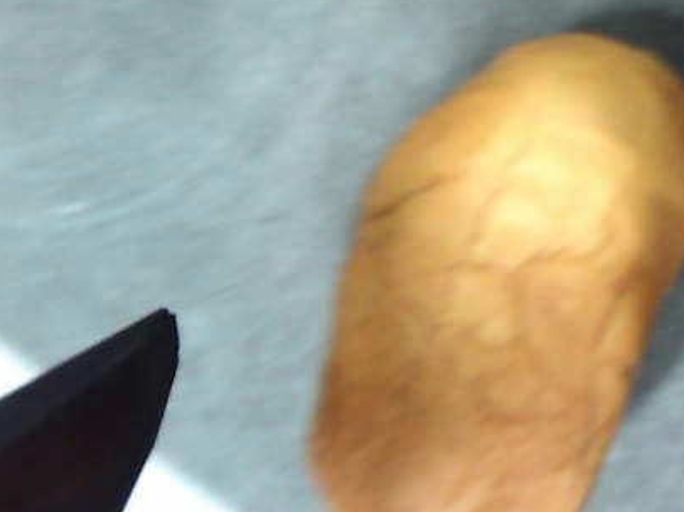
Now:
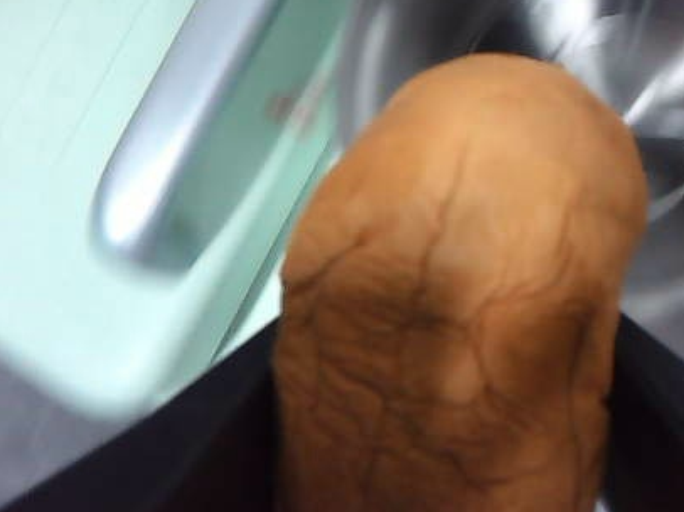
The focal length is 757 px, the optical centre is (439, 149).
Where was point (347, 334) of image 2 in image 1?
moved
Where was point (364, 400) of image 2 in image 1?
moved
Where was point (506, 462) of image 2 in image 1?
moved
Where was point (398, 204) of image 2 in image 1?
moved
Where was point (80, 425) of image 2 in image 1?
out of view
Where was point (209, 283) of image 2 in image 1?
out of view
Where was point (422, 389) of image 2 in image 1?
moved
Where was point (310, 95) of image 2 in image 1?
out of view
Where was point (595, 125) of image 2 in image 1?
moved
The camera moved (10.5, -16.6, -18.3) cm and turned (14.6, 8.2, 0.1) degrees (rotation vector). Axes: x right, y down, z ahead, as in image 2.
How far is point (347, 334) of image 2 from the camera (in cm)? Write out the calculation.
In image 1: it moved, so can't triangulate
Depth: about 9.1 cm
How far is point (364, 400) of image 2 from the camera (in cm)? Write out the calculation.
In image 1: it moved, so can't triangulate
Depth: about 9.0 cm
